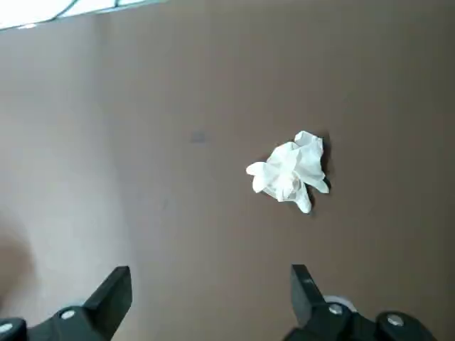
Prompt: offset fingertips→the gloves seen at column 291, row 171, gripper frame, all three axes
Give it in centimetres. Reply in plain English.
Response: In the tool frame, the gloves seen at column 291, row 171 is offset from the fingertips by 12.3 centimeters right, 1.4 centimeters up and 35.7 centimeters forward.

